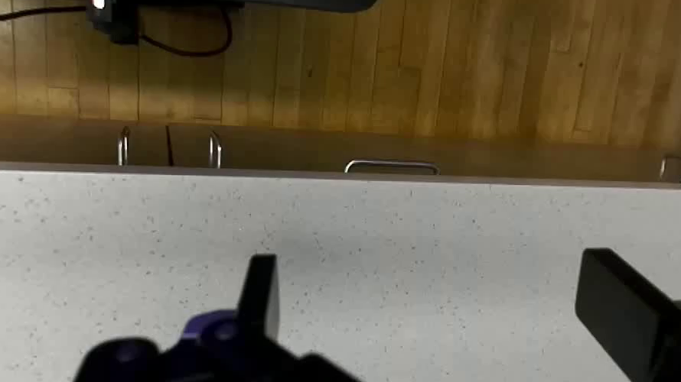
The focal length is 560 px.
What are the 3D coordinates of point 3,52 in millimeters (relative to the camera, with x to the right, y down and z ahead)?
(-708, -291, 1174)

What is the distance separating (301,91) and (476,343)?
3.253 ft

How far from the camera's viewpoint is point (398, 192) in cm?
43.3

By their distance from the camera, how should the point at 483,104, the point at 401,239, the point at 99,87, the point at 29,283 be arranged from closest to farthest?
1. the point at 29,283
2. the point at 401,239
3. the point at 99,87
4. the point at 483,104

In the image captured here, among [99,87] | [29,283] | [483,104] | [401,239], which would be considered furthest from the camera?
[483,104]

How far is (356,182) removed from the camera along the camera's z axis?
0.42 m

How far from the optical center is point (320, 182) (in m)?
0.41

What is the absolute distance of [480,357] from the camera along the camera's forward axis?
1.632 feet

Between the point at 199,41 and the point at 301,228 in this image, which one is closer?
the point at 301,228

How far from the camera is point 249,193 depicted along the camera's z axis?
0.40m

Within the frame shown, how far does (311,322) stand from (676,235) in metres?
0.35

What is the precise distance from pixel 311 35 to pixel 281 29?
7.3 centimetres

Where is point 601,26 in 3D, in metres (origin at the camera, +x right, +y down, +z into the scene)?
(0.720, -0.454, 1.603)

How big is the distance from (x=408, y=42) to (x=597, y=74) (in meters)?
0.59

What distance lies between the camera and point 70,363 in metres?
0.40

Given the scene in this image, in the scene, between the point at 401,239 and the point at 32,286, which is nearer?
the point at 32,286

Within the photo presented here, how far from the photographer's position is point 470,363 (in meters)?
0.49

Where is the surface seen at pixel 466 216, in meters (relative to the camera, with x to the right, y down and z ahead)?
(0.101, 0.021, 0.457)

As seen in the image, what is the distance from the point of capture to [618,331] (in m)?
0.14

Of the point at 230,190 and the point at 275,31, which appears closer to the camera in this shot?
the point at 230,190

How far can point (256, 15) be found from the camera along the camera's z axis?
4.305ft

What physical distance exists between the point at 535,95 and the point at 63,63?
1.20 meters

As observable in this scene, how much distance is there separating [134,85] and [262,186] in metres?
0.98
